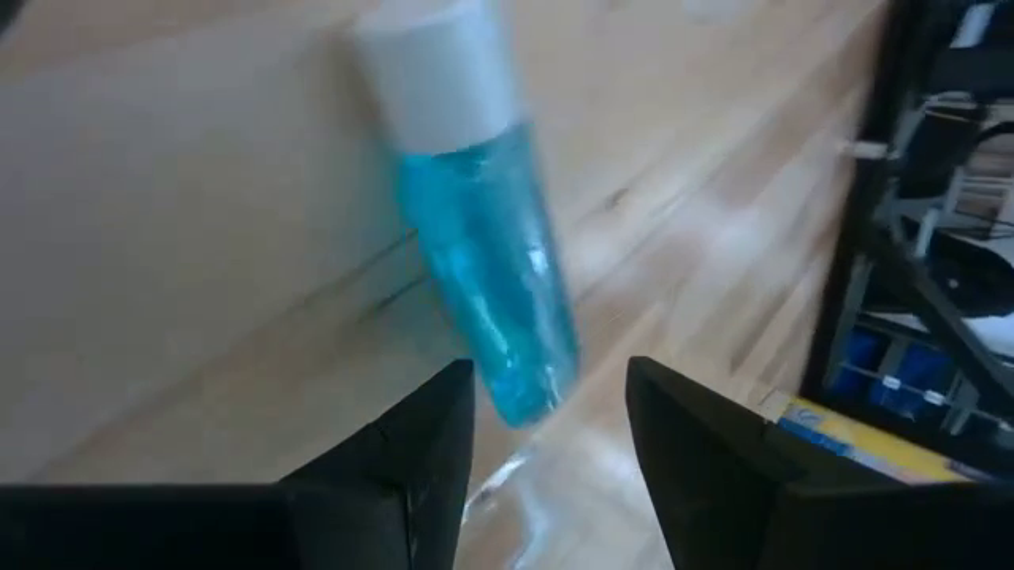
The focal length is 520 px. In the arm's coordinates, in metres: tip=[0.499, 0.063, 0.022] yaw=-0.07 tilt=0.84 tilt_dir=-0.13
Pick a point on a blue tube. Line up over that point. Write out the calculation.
Blue tube: pixel (480, 285)
Spot straight below the gripper: (532, 367)
Error right in the image ≈ -0.009 m
Error up in the image ≈ 0.021 m
Image right, in the arm's axes = (cos(yaw), sin(yaw)) = (cos(-0.07), sin(-0.07)) = (0.998, -0.070)
Image up, in the arm's axes = (-sin(yaw), cos(yaw)) = (0.070, 0.998)
Move = error right × image right + error up × image up = -0.009 × (0.998, -0.070) + 0.021 × (0.070, 0.998) = (-0.008, 0.022) m
Target = tip + move = (0.499, 0.063) + (-0.008, 0.022) = (0.491, 0.085) m
Distance to move = √((-0.008)² + 0.022²) = 0.023 m
Lined up before the move (within 0.02 m)? 0.023 ≥ 0.02, so no
